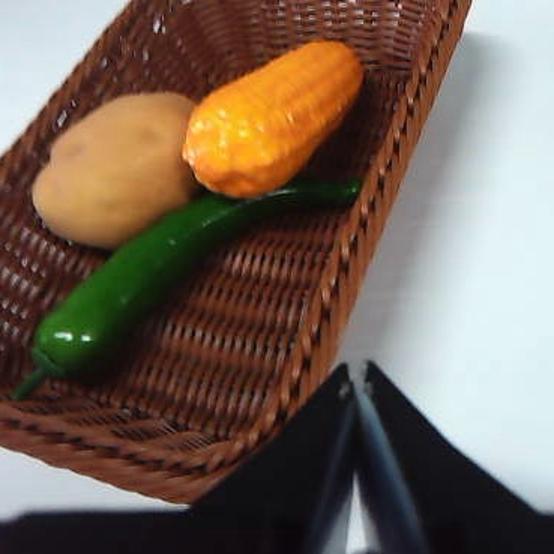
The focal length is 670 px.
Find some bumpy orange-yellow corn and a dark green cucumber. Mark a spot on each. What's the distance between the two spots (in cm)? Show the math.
Bumpy orange-yellow corn: at (273, 117), depth ≈ 28.6 cm
Dark green cucumber: at (152, 269), depth ≈ 29.2 cm
Difference in the image plane ≈ 8.4 cm
Depth difference = 29.2 − 28.6 = 0.6 cm
Straight-line distance = √(difference in the image plane² + depth difference²) = √(8.4² + 0.6²) = 8.4 cm
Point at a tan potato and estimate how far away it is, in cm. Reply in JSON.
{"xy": [116, 165], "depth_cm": 29.8}
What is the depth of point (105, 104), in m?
0.357
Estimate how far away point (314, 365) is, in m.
0.229
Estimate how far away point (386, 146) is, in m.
0.281
